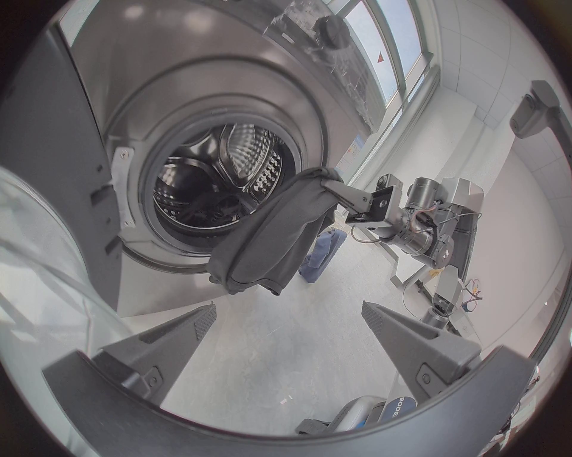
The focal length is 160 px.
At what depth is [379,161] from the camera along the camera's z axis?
1787mm

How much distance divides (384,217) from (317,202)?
0.086m

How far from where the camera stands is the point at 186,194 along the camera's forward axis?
1.703 feet

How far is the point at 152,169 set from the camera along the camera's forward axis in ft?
0.513

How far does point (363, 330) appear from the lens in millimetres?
790

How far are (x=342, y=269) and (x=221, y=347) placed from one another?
104.5 centimetres

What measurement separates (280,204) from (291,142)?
5.24 inches

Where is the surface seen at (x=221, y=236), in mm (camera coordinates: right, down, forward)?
(-178, 22, 409)

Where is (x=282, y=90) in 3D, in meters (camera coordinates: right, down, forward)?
(-0.005, -0.203, 0.182)

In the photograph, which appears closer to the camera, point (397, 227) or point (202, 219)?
point (397, 227)

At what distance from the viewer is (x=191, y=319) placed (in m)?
0.067

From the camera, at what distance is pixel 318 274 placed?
0.848m

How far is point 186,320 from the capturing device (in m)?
0.065

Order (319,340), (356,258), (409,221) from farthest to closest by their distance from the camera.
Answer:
(356,258) > (319,340) > (409,221)

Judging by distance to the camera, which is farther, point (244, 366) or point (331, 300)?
point (331, 300)

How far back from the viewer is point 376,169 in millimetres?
1858

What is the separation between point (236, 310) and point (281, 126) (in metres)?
0.627

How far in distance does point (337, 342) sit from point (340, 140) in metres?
0.869

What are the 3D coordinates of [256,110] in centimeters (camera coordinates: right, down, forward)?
(-4.1, -16.8, 18.5)

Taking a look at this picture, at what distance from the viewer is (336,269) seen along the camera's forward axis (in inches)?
45.54

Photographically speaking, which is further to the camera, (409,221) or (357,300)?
(357,300)

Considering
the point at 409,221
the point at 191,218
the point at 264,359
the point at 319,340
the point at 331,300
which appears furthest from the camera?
the point at 331,300

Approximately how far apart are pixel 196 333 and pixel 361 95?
0.426m
